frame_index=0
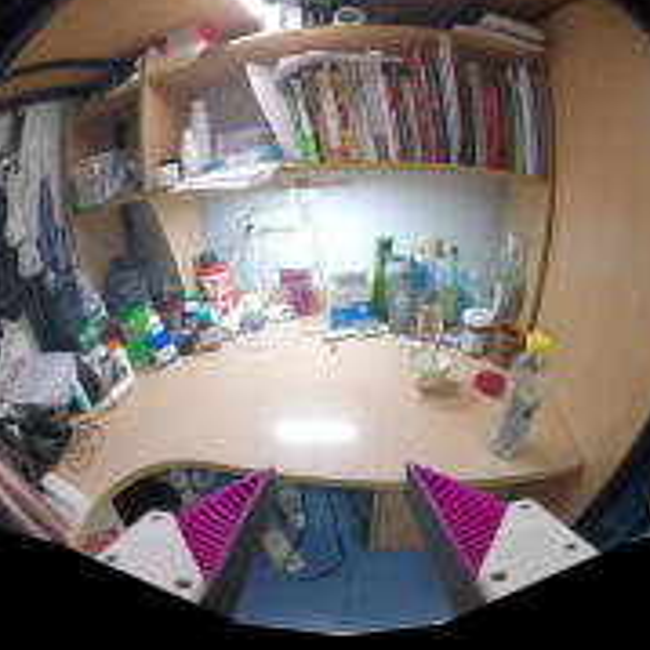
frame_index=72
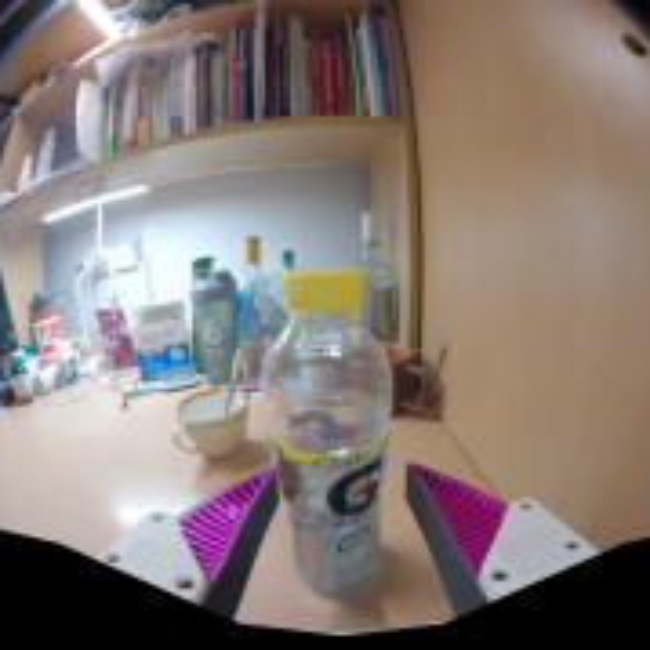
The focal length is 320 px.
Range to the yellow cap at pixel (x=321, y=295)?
15.0 cm

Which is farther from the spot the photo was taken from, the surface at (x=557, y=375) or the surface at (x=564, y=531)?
the surface at (x=557, y=375)

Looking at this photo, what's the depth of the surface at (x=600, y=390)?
15.1 cm

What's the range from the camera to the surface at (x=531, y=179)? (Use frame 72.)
20.9 cm

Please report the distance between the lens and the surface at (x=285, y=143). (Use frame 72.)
52.4 cm

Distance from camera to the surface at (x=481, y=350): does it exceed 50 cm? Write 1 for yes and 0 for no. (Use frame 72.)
0

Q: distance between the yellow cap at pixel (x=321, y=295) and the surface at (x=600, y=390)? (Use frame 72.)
19.8 cm

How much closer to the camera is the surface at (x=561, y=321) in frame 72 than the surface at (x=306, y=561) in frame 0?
77.2 cm

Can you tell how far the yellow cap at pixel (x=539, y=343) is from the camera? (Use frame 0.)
39.2 cm

